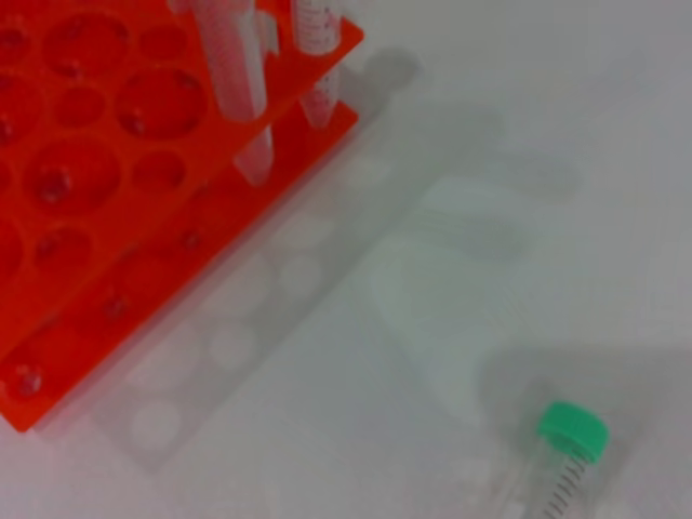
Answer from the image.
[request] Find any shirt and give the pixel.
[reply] I can't see the shirt here.
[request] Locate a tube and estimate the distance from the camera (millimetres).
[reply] (551, 482), 236 mm
